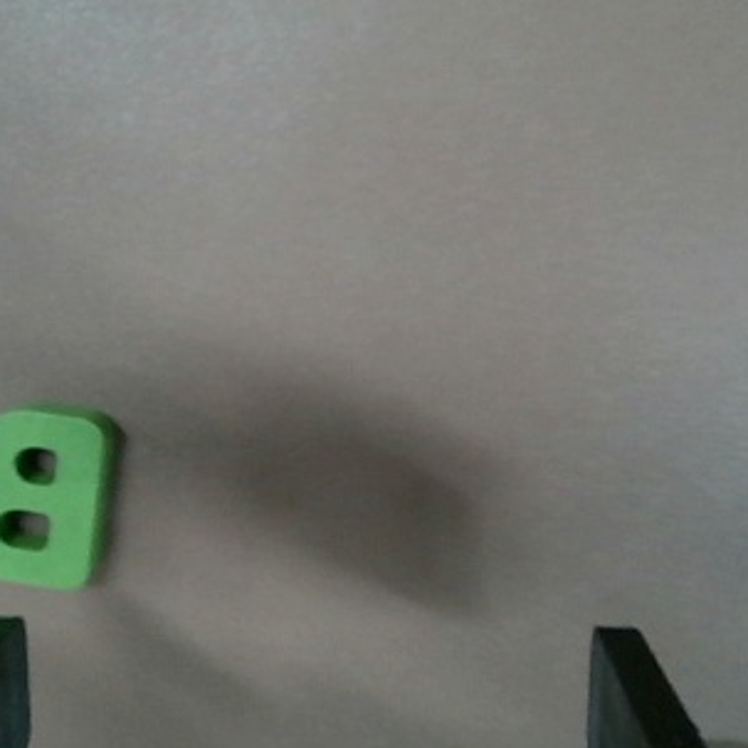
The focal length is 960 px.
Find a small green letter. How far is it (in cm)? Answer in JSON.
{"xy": [30, 527], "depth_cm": 17.5}
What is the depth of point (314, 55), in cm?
16.9
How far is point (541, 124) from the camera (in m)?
0.171
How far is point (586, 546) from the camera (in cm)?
17.9
